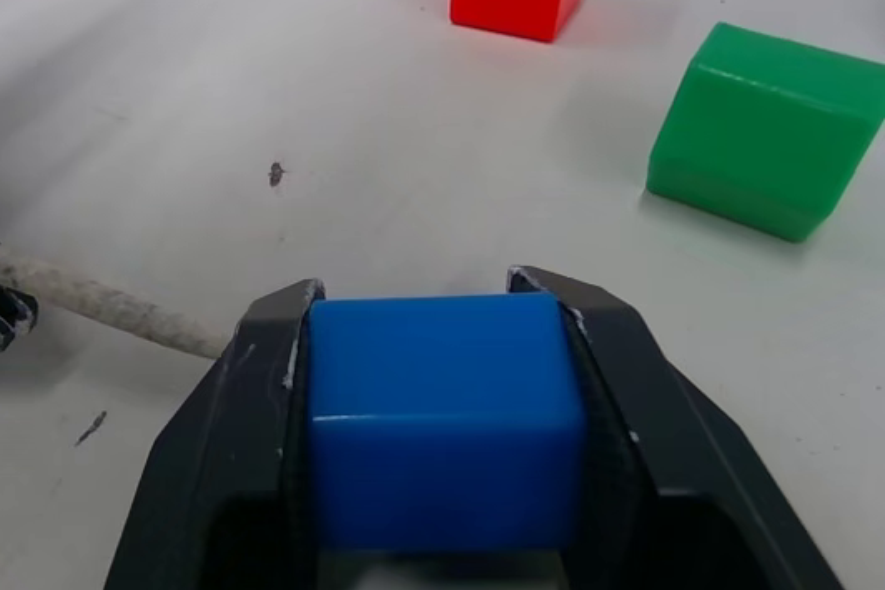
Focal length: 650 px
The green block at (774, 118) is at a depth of 4.2 in.
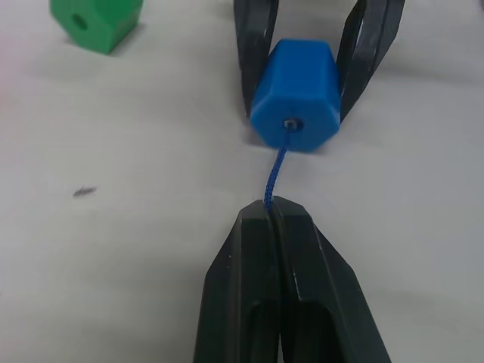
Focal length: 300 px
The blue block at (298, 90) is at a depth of 3.8 in.
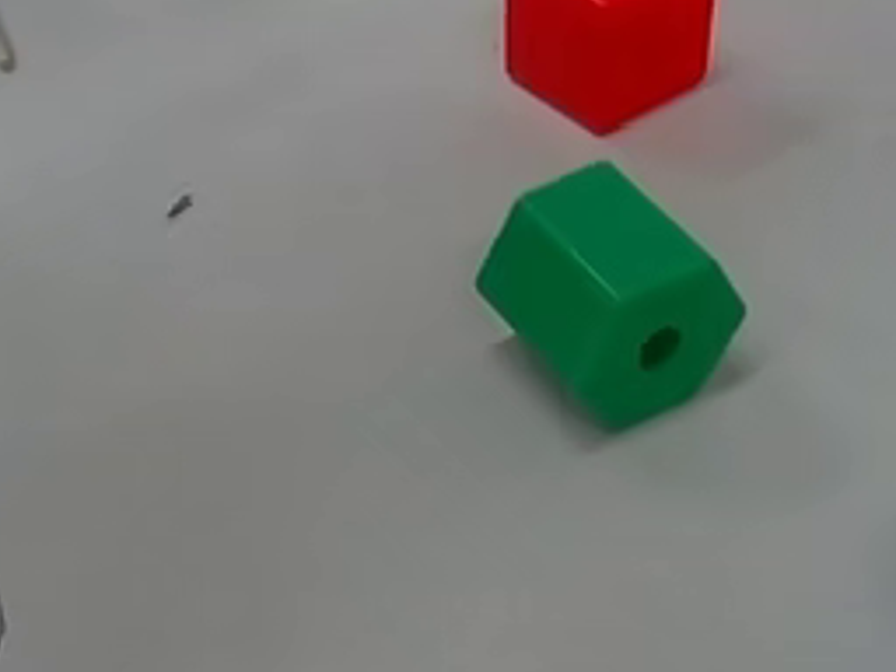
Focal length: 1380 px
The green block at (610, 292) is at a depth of 7.7 in.
